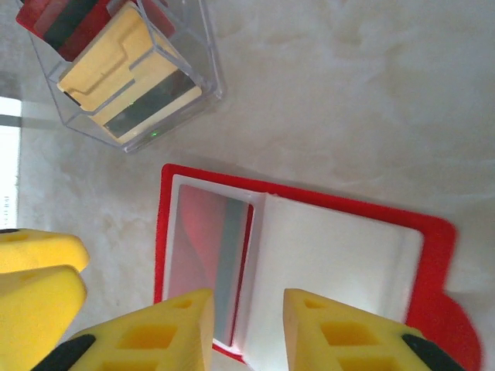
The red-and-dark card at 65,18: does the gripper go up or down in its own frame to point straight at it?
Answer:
Up
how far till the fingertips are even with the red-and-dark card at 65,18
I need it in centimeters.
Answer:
14.0 centimeters
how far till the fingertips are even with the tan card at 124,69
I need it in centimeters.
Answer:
12.0 centimeters
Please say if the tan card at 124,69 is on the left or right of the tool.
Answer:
Left
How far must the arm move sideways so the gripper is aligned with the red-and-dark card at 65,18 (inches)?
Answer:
Left 4.3 inches
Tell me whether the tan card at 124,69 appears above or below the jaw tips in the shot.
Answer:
Above
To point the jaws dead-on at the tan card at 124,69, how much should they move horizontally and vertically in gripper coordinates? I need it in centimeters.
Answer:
Left 7.2 centimeters, up 5.8 centimeters
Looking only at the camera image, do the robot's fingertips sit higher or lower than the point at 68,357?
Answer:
Higher
